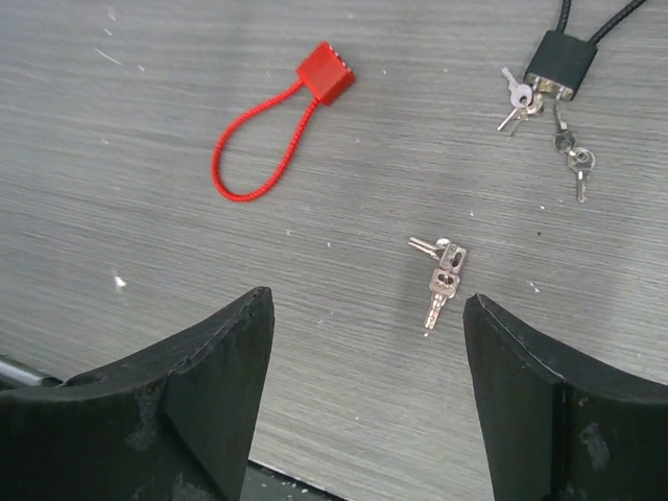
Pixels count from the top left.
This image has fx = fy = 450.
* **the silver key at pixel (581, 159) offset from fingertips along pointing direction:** 14.3cm
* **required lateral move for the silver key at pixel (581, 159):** right
